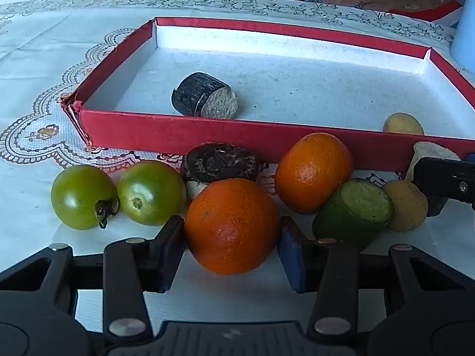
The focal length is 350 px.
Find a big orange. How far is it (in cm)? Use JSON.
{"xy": [233, 218], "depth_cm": 13.1}
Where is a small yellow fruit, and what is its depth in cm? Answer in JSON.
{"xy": [409, 201], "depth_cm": 16.5}
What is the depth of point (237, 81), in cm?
30.9
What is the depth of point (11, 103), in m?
0.265
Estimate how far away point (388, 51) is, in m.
0.350
